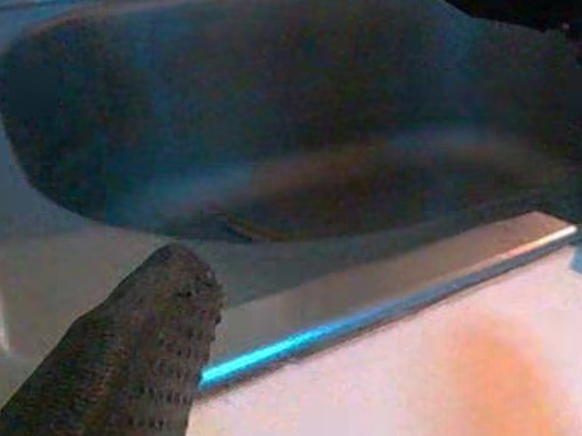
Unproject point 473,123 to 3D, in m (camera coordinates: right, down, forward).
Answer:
(0.175, -0.091, 0.580)

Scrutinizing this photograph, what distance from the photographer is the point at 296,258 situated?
173 millimetres

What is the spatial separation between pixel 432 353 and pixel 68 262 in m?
0.103

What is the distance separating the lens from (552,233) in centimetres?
17.2

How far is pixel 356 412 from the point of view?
0.126m

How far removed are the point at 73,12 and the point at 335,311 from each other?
0.355m

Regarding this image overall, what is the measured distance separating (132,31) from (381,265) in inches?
13.63

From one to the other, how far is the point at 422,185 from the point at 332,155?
8.5 cm

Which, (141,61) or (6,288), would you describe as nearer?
(6,288)

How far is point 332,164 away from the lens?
55.6cm

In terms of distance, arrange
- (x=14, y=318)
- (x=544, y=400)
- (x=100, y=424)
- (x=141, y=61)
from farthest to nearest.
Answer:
1. (x=141, y=61)
2. (x=14, y=318)
3. (x=544, y=400)
4. (x=100, y=424)

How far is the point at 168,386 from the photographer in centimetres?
8.1

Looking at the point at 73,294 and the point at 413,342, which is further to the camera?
the point at 73,294

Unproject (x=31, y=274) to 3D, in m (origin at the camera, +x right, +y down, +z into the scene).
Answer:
(-0.070, 0.016, 0.173)

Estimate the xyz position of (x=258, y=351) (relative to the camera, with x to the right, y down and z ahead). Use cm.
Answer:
(-0.7, 3.1, 14.1)

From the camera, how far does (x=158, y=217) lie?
0.487 m

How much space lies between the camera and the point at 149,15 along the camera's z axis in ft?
1.491

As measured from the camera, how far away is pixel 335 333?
14.5cm

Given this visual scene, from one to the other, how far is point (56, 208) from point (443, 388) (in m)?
0.138

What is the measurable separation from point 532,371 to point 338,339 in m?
0.045

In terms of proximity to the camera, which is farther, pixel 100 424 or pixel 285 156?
pixel 285 156

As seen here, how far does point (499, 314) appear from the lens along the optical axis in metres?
0.148

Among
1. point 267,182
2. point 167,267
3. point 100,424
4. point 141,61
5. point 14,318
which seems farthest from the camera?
point 267,182
